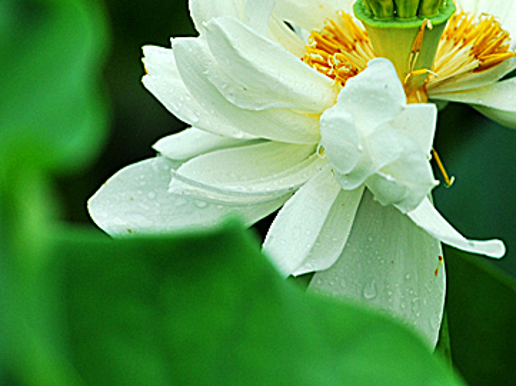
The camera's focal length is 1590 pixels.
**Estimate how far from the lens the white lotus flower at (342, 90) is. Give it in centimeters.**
39.9 centimeters, roughly.

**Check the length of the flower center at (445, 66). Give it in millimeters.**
I make the flower center at (445, 66) about 60 millimeters.

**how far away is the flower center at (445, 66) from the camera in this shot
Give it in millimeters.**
450 millimeters from the camera.

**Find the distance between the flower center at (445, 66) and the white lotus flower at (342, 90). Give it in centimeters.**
~5.8 centimeters

